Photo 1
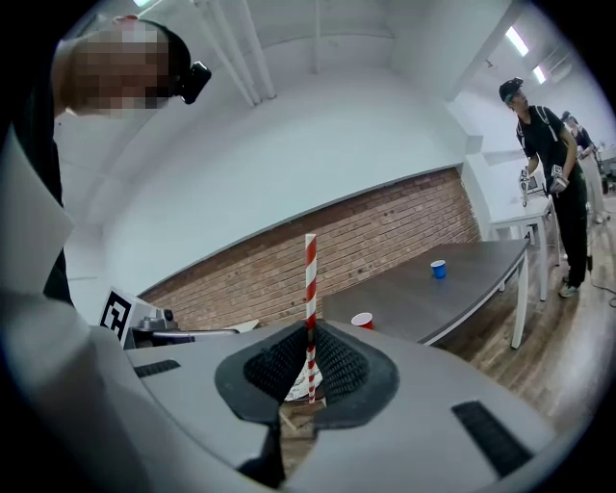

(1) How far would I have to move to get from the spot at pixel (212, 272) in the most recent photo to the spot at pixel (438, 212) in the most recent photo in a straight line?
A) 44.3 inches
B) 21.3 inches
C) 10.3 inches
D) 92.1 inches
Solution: D) 92.1 inches
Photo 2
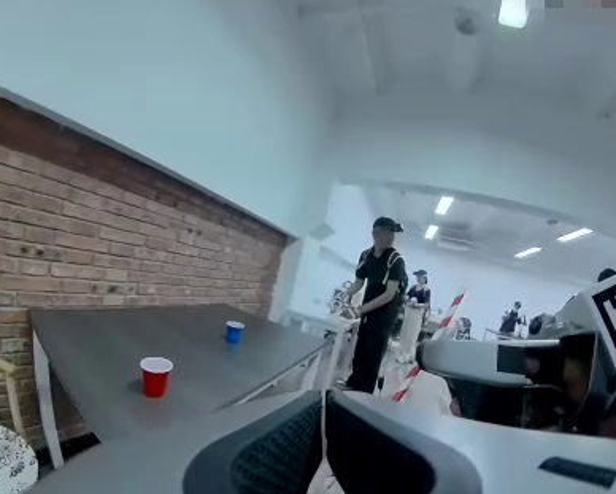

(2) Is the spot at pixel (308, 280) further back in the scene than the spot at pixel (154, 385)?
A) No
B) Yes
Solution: B) Yes
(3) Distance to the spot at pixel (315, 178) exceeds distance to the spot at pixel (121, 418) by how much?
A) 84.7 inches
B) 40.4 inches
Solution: A) 84.7 inches
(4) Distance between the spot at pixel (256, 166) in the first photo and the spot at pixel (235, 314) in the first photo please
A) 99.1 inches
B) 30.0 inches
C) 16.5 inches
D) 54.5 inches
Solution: D) 54.5 inches
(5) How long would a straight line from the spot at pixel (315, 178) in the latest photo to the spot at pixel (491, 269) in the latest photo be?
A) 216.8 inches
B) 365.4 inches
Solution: A) 216.8 inches
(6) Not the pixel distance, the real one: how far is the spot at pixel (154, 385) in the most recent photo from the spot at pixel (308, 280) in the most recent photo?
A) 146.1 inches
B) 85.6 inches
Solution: B) 85.6 inches
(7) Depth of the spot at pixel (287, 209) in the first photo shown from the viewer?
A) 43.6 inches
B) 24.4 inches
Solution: A) 43.6 inches
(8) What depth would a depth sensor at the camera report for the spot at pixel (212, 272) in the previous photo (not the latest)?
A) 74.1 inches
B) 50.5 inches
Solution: B) 50.5 inches
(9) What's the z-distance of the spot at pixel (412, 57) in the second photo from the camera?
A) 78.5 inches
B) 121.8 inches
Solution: A) 78.5 inches
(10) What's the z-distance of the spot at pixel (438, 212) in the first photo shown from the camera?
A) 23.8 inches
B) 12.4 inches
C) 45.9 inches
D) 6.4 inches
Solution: C) 45.9 inches
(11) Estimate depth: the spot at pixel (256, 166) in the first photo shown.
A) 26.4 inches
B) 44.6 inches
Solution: B) 44.6 inches
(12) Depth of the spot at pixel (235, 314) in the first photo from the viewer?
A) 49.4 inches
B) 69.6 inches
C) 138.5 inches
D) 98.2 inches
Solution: A) 49.4 inches
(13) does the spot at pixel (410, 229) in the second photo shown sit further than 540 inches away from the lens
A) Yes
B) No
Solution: B) No
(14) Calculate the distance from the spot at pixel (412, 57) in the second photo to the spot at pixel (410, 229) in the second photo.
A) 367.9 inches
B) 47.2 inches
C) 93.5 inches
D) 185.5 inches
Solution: D) 185.5 inches
